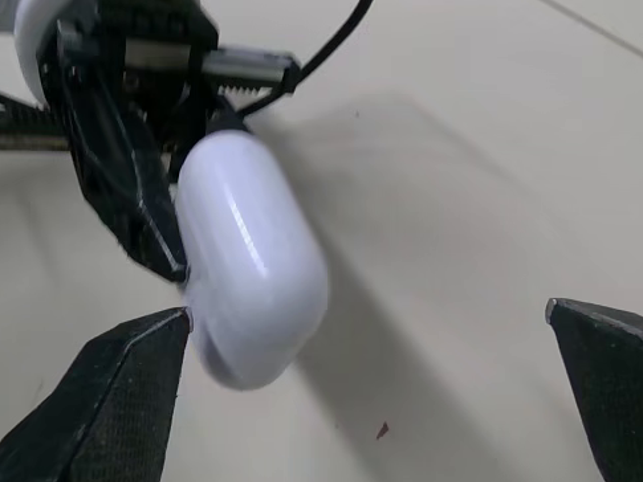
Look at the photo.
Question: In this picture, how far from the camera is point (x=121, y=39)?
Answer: 153 mm

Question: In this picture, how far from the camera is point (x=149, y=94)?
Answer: 169 mm

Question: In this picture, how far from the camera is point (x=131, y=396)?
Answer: 72 mm

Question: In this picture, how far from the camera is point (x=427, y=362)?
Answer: 198 mm

